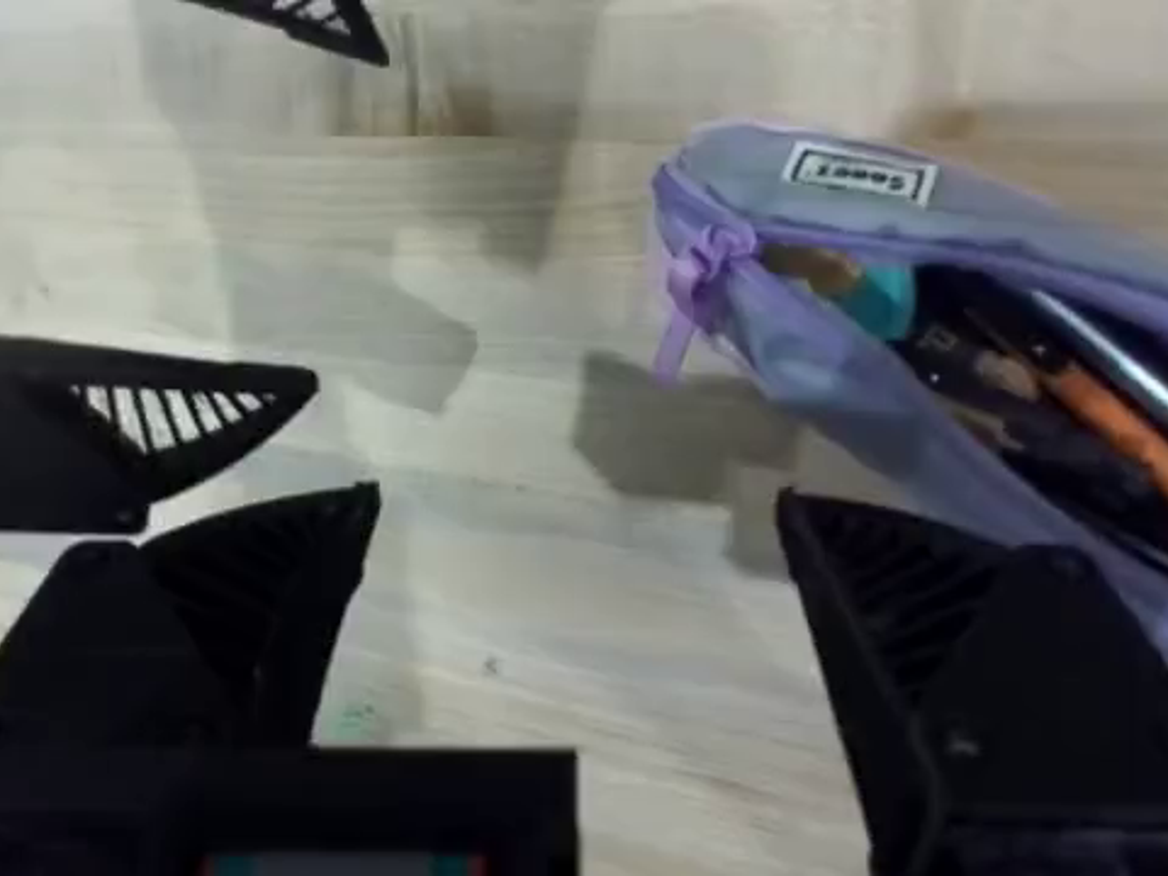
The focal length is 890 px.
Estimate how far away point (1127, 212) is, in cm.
26.9
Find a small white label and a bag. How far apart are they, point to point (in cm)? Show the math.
Small white label: pixel (838, 169), depth ≈ 24.5 cm
Bag: pixel (762, 186), depth ≈ 24.1 cm
Offset in the image plane ≈ 2.2 cm
Depth offset = 24.5 − 24.1 = 0.4 cm
Straight-line distance = √(offset in the image plane² + depth offset²) = √(2.2² + 0.4²) = 2.2 cm
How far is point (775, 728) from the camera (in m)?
0.345
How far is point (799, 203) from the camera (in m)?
0.230
